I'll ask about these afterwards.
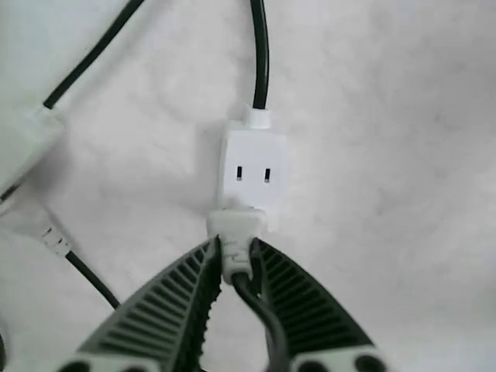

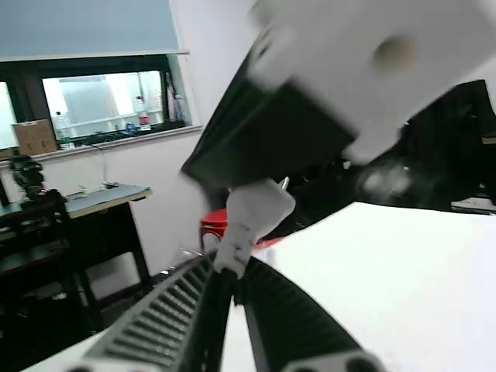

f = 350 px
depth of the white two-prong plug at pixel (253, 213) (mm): 124
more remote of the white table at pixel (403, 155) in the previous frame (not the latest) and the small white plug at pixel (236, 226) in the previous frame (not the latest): white table
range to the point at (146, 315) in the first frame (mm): 90
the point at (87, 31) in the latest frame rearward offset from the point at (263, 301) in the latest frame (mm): 1911
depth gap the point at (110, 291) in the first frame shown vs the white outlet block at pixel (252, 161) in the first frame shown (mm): 37
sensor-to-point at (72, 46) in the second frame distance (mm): 1981
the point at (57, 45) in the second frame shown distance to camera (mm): 1941
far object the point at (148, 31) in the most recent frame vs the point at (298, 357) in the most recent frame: point at (148, 31) in the most recent frame
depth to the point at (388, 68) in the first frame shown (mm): 153
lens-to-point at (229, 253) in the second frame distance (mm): 120
